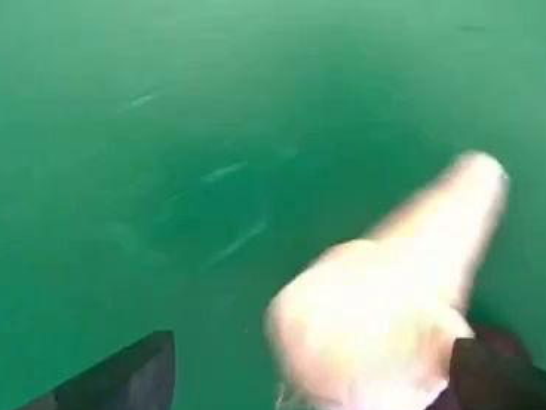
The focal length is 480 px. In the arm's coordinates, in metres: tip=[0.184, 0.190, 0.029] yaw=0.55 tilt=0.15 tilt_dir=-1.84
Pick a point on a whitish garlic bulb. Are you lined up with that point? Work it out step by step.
Whitish garlic bulb: pixel (379, 330)
Where the gripper would land: (320, 350)
Offset right in the picture ≈ 0.013 m
Offset up in the picture ≈ 0.006 m
Picture right, in the arm's axes = (cos(yaw), sin(yaw)) = (cos(0.55), sin(0.55)) = (0.853, 0.523)
Picture up, in the arm's axes = (-sin(yaw), cos(yaw)) = (-0.523, 0.853)
Move = offset right · picture right + offset up · picture up = 0.013 · (0.853, 0.523) + 0.006 · (-0.523, 0.853) = (0.008, 0.012) m
Target = tip + move = (0.184, 0.190) + (0.008, 0.012) = (0.192, 0.202) m
Distance to move = √(0.008² + 0.012²) = 0.014 m
Lined up (within 0.02 m)? 0.014 < 0.02, so yes
